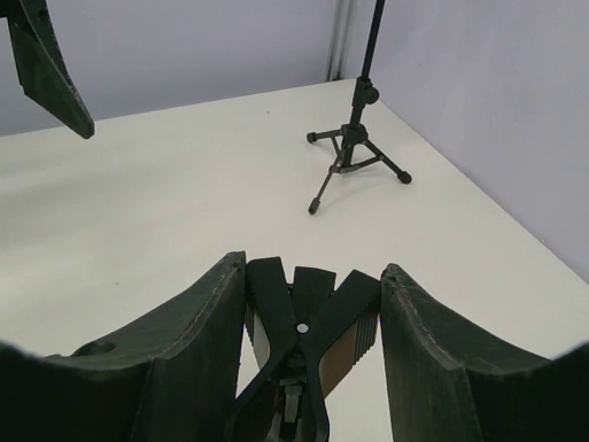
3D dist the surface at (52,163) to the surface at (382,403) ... 517 mm
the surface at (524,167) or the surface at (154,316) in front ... the surface at (154,316)
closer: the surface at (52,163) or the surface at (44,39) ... the surface at (44,39)
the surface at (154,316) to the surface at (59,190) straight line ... 560 mm
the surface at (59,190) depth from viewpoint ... 586 mm
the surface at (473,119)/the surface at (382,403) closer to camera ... the surface at (382,403)
